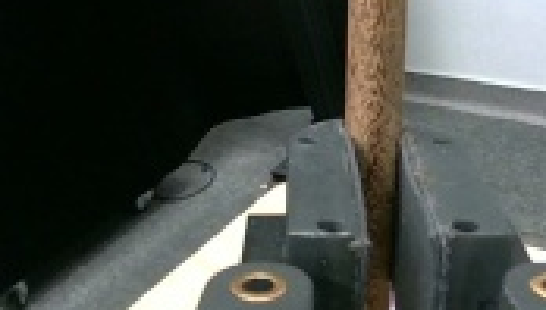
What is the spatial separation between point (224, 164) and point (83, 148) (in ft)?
1.487

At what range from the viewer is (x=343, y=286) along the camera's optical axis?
3.06 inches

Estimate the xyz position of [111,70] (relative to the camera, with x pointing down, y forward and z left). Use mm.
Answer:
(-196, 1591, 370)

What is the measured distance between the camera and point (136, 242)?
1.745m

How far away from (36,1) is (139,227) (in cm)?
64.3

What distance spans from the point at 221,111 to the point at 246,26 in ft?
0.782

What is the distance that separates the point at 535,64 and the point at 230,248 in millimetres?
1275

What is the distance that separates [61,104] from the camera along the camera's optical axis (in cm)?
152.9

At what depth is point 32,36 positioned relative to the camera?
143.9 centimetres

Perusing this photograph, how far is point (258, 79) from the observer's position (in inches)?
75.26

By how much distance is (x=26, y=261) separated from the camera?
5.201 ft

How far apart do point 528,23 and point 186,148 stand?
92.3cm

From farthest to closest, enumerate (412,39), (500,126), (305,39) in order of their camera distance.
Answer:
(412,39)
(500,126)
(305,39)

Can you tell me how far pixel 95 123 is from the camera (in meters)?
1.605

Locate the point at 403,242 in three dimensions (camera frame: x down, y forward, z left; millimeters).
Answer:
(12, 91, -18)

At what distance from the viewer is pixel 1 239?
1524 millimetres

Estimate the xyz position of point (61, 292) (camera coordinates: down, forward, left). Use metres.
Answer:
(0.328, 1.664, 0.502)

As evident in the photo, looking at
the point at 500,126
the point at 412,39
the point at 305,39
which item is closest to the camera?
the point at 305,39

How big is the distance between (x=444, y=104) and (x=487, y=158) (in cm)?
32.4

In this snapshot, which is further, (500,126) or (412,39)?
(412,39)

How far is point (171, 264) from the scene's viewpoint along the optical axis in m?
1.626

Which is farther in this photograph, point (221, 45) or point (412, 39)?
point (412, 39)
